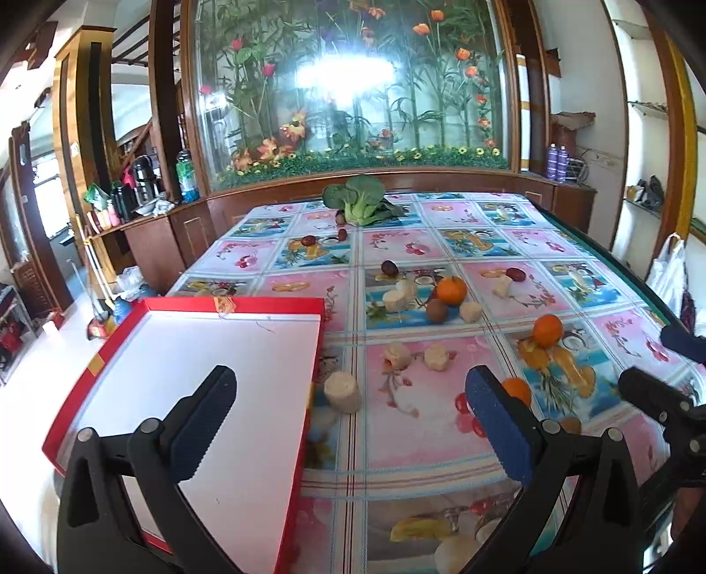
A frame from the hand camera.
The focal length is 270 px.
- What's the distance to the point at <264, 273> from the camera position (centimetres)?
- Around 40.4 centimetres
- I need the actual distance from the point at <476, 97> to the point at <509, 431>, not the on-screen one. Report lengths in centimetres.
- Around 167.8 centimetres
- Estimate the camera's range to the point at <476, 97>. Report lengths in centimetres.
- Around 111.6 centimetres
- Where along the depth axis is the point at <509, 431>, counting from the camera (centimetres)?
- Around 6.6 centimetres
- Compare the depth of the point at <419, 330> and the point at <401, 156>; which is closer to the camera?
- The point at <419, 330>
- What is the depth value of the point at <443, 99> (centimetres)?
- Around 114.0 centimetres
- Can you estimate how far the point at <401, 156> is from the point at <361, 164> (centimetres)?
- Around 21.7 centimetres
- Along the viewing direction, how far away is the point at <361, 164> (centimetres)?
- Around 131.5 centimetres
